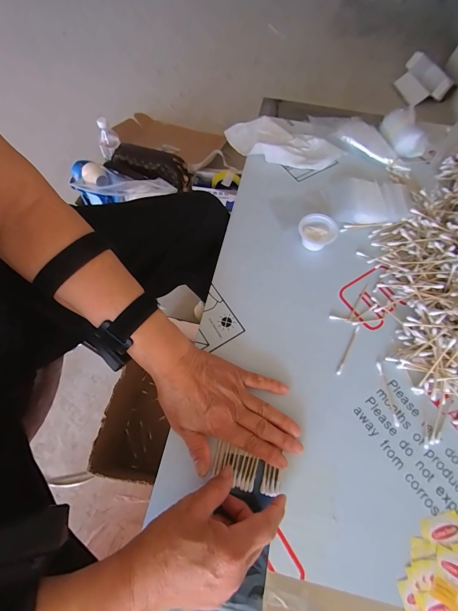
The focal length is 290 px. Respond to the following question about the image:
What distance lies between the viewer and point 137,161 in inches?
35.65

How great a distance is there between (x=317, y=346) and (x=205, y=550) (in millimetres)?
241

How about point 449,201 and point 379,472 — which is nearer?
point 379,472

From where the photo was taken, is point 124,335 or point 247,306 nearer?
point 124,335

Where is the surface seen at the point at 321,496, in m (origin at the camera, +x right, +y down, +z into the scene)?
(0.096, 0.198, 0.296)

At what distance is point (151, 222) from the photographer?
0.42 m

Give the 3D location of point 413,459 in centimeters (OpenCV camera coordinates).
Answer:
(20.1, 16.7, 31.1)

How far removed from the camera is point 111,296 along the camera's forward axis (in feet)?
0.89

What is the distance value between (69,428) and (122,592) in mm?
633

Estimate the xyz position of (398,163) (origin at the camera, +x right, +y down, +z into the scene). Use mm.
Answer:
(282, -238, 478)

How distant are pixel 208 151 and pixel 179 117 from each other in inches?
25.16

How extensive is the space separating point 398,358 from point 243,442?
0.21 meters

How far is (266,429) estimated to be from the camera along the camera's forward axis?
1.000 feet

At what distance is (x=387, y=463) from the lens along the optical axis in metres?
0.31

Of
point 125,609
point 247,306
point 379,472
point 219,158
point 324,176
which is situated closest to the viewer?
point 125,609

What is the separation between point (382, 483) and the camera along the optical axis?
0.989 ft

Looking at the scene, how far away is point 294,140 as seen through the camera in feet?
1.62

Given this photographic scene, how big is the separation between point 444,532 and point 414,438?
84 millimetres

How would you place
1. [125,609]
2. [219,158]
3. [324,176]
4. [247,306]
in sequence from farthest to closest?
[219,158] > [324,176] > [247,306] > [125,609]

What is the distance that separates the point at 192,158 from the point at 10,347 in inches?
36.82

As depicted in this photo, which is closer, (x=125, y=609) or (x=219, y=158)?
(x=125, y=609)

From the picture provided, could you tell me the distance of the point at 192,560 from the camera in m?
0.21

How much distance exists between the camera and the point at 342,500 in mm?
295
